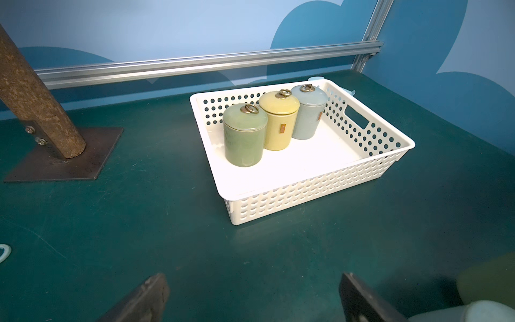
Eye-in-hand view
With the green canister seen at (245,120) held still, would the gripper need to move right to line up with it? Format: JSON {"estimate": false}
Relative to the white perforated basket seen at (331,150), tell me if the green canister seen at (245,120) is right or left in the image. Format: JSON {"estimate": "left"}
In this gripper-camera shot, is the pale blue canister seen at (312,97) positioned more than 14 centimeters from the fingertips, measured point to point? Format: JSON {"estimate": true}
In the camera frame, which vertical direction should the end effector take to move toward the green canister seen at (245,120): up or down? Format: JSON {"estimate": "up"}
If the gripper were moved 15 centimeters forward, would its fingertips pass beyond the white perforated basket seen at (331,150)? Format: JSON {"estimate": false}
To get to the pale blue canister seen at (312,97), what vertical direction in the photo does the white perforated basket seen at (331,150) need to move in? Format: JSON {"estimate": "up"}
